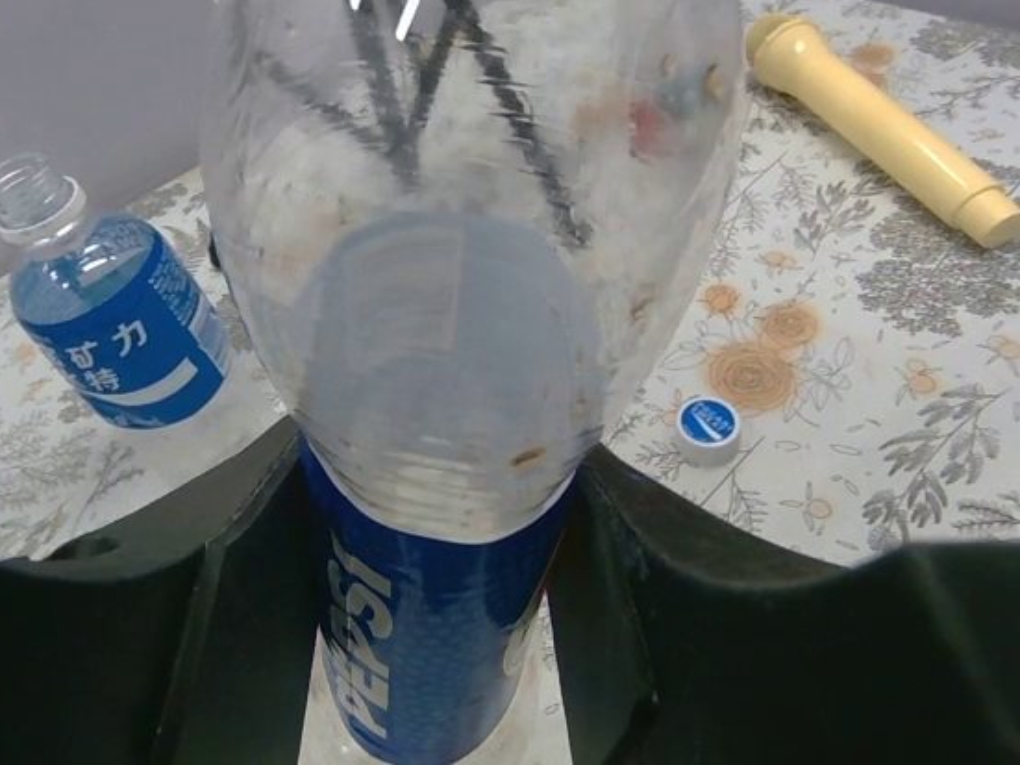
> In a NumPy image array indexed as img[row, col] with row 0 at the top, is the row index of the bottle @ (106, 297) larger than that of the cap @ (706, 421)?
no
> When resizing the outline of the bottle @ (106, 297) to match the cap @ (706, 421), would a scale factor below 1 be an error?
no
> Is it a mistake to think the cap @ (706, 421) is smaller in real life than the bottle @ (106, 297)?
no
> Seen from in front of a backlit sign showing this photo, does the cap @ (706, 421) appear to the left or right of the bottle @ (106, 297)?
right
> Imagine arms parked at each side of the frame. Which arm, left or right, would need to stretch less to reach the bottle @ (106, 297)?
left
> Would someone who claims the cap @ (706, 421) lies left of the image centre be mistaken?
yes
